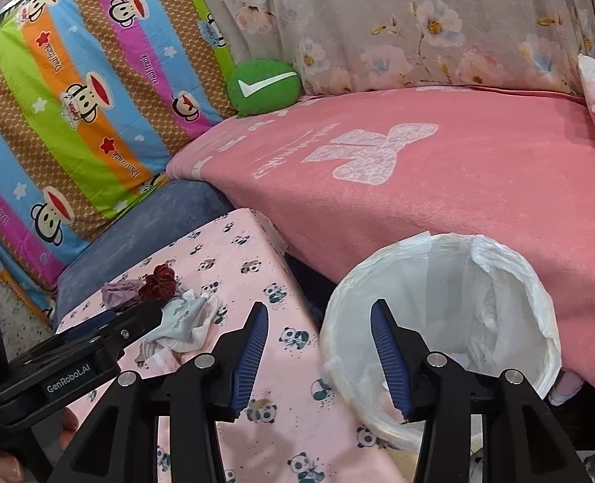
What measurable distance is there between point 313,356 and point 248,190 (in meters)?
0.445

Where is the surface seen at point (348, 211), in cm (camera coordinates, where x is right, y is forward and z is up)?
(7.8, 41.5, 4.7)

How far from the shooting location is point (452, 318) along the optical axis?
13.81 inches

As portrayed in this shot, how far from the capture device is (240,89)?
3.656 ft

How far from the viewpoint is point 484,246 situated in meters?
0.256

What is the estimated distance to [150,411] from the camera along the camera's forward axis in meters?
0.066

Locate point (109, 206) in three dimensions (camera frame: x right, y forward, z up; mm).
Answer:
(-766, 902, 141)

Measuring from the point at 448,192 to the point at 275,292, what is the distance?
273mm

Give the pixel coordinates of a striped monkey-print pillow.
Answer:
[86,94]

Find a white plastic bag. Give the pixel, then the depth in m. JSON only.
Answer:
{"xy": [510, 300], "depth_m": 0.237}

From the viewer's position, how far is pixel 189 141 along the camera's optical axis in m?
1.095

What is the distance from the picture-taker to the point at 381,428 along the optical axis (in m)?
0.171

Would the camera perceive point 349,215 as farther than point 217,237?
No

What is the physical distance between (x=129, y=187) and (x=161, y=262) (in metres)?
0.636

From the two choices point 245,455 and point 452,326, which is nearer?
point 245,455

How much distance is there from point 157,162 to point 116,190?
21.8 centimetres

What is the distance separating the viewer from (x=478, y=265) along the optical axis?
269mm

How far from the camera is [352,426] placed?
7.63 inches

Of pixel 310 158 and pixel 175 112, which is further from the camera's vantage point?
pixel 175 112
